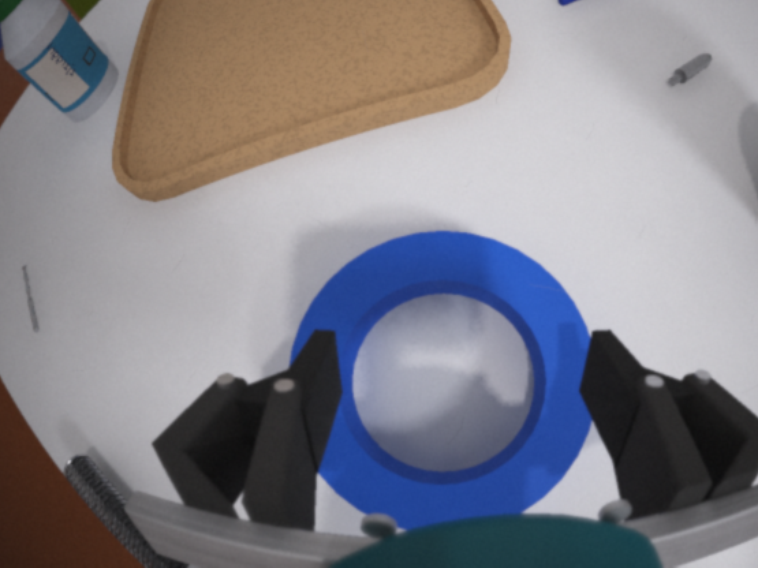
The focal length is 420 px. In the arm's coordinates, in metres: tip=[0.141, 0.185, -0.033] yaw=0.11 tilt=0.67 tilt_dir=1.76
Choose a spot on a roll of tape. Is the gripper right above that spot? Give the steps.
Roll of tape: at (544, 342)
Where the gripper would land, going straight down: (462, 372)
Gap right in the image ≈ 0.030 m
Gap up in the image ≈ 0.009 m
Image right, in the arm's axes = (cos(yaw), sin(yaw)) = (cos(0.11), sin(0.11)) = (0.994, 0.110)
Image up, in the arm's axes = (-sin(yaw), cos(yaw)) = (-0.110, 0.994)
Move = gap right · image right + gap up · image up = 0.030 · (0.994, 0.110) + 0.009 · (-0.110, 0.994) = (0.029, 0.012) m
Target = tip + move = (0.141, 0.185) + (0.029, 0.012) = (0.170, 0.197) m
Length of the move = √(0.029² + 0.012²) = 0.031 m
Lined up (within 0.02 m)? 0.031 ≥ 0.02, so no
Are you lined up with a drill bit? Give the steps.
Drill bit: at (30, 302)
Where the gripper would land, going straight down: (462, 372)
Gap right in the image ≈ -0.280 m
Gap up in the image ≈ 0.014 m
Image right, in the arm's axes = (cos(yaw), sin(yaw)) = (cos(0.11), sin(0.11)) = (0.994, 0.110)
Image up, in the arm's axes = (-sin(yaw), cos(yaw)) = (-0.110, 0.994)
Move = gap right · image right + gap up · image up = -0.280 · (0.994, 0.110) + 0.014 · (-0.110, 0.994) = (-0.280, -0.017) m
Target = tip + move = (0.141, 0.185) + (-0.280, -0.017) = (-0.139, 0.168) m
Length of the move = √((-0.280)² + (-0.017)²) = 0.281 m
Lined up (within 0.02 m)? 0.281 ≥ 0.02, so no
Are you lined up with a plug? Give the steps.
Plug: at (690, 68)
Where the gripper would land, going straight down: (462, 372)
Gap right in the image ≈ 0.143 m
Gap up in the image ≈ 0.165 m
Image right, in the arm's axes = (cos(yaw), sin(yaw)) = (cos(0.11), sin(0.11)) = (0.994, 0.110)
Image up, in the arm's axes = (-sin(yaw), cos(yaw)) = (-0.110, 0.994)
Move = gap right · image right + gap up · image up = 0.143 · (0.994, 0.110) + 0.165 · (-0.110, 0.994) = (0.124, 0.180) m
Target = tip + move = (0.141, 0.185) + (0.124, 0.180) = (0.265, 0.365) m
Length of the move = √(0.124² + 0.180²) = 0.219 m
Lined up (within 0.02 m)? 0.219 ≥ 0.02, so no
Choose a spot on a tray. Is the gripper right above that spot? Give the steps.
Tray: at (302, 48)
Where the gripper would land, going straight down: (462, 372)
Gap right in the image ≈ -0.095 m
Gap up in the image ≈ 0.184 m
Image right, in the arm's axes = (cos(yaw), sin(yaw)) = (cos(0.11), sin(0.11)) = (0.994, 0.110)
Image up, in the arm's axes = (-sin(yaw), cos(yaw)) = (-0.110, 0.994)
Move = gap right · image right + gap up · image up = -0.095 · (0.994, 0.110) + 0.184 · (-0.110, 0.994) = (-0.115, 0.172) m
Target = tip + move = (0.141, 0.185) + (-0.115, 0.172) = (0.026, 0.357) m
Length of the move = √((-0.115)² + 0.172²) = 0.207 m
Lined up (within 0.02 m)? 0.207 ≥ 0.02, so no
